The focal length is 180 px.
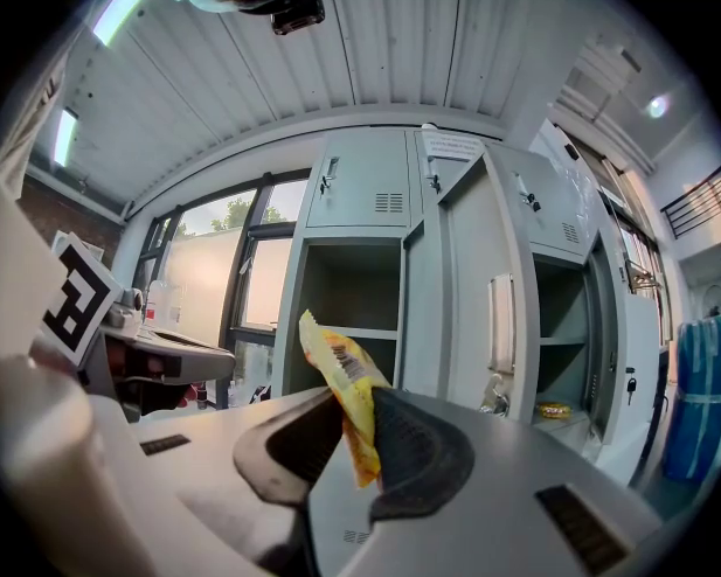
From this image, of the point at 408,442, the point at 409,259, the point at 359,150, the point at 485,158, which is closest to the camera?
the point at 408,442

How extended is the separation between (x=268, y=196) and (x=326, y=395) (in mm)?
1870

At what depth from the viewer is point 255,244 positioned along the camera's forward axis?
130.9cm

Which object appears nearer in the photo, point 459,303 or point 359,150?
point 459,303

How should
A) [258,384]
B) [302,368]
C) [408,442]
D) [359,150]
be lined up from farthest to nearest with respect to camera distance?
[258,384], [359,150], [302,368], [408,442]

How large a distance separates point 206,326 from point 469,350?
6.002ft

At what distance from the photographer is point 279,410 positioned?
64mm

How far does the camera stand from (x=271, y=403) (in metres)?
0.070

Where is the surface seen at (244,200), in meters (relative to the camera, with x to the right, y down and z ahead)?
(-1.177, -0.914, 1.521)

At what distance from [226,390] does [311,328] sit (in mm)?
1554

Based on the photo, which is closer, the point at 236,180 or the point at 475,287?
the point at 475,287

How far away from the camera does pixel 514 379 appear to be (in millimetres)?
97

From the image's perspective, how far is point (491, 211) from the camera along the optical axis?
0.507 ft

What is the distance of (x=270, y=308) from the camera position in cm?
115.9

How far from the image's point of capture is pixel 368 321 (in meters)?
0.741

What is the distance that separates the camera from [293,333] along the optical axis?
385mm

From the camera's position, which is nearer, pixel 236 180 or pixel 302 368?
pixel 302 368

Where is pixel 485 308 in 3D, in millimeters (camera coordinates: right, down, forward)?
(127, 20, 157)

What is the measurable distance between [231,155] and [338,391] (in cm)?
223.2

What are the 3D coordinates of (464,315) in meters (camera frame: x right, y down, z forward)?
(0.122, 0.031, 0.189)

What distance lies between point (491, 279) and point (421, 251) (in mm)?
177

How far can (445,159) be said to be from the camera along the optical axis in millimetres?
436

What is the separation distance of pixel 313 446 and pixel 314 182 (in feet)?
1.855
